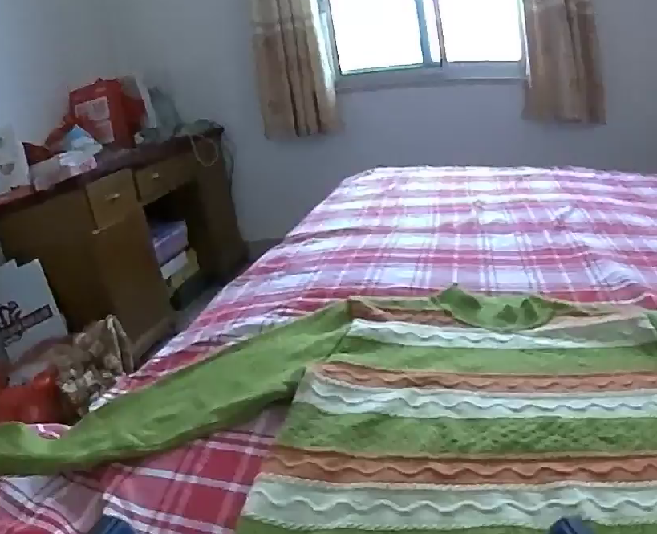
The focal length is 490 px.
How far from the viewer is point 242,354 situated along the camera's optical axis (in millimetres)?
526

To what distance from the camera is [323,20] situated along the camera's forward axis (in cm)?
225.1

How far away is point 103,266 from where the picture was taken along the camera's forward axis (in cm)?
163.1

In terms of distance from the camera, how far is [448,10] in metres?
2.152

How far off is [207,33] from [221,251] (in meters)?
1.201

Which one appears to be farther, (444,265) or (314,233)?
(314,233)

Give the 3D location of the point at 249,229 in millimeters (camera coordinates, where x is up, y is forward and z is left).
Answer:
(216, 2696, 430)

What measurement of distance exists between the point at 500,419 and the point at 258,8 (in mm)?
2339

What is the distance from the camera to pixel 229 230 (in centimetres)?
253.0

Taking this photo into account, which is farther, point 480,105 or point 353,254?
point 480,105

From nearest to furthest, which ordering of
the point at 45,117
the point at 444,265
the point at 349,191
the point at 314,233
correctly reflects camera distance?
1. the point at 444,265
2. the point at 314,233
3. the point at 349,191
4. the point at 45,117

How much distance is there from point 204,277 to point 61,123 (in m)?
1.087

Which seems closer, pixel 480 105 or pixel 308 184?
pixel 480 105

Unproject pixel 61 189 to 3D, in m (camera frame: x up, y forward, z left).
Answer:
(0.315, 1.543, 0.928)

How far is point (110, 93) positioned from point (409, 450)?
226.5cm

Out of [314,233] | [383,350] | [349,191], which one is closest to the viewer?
[383,350]

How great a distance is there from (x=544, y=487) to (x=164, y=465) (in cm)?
31.0

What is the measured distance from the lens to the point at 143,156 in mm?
1883

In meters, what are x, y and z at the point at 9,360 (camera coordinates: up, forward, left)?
(-0.306, 1.653, 1.288)

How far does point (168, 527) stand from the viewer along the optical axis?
32.0 cm

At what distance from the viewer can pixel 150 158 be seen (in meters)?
1.935

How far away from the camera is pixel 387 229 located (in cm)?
93.1

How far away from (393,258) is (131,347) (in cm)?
133.5
